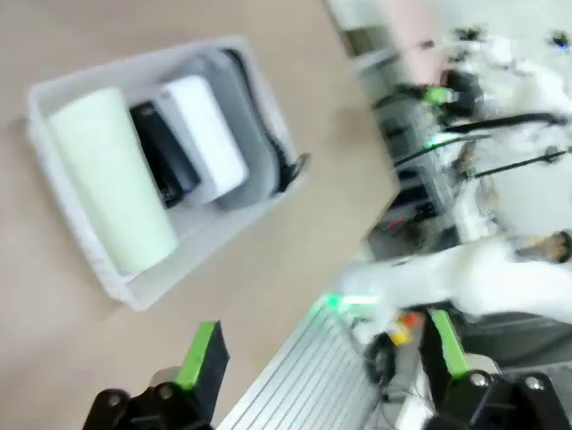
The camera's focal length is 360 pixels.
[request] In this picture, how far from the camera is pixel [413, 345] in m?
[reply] 0.98
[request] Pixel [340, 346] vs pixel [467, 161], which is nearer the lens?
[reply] pixel [340, 346]
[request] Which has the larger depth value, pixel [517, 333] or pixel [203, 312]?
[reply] pixel [517, 333]
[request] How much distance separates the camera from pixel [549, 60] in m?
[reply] 2.22
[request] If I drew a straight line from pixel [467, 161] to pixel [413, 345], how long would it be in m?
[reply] 1.49
